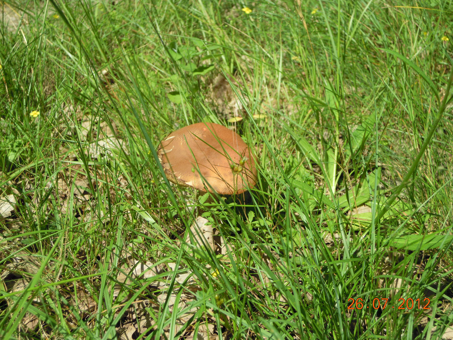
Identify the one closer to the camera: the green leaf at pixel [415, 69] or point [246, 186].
The green leaf at pixel [415, 69]

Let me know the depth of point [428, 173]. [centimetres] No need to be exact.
75 cm

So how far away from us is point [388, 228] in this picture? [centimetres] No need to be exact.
66 cm

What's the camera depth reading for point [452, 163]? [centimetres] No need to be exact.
75 cm

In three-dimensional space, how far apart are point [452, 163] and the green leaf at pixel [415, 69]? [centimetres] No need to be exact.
31 cm

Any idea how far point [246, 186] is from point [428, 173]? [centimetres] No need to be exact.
34 cm

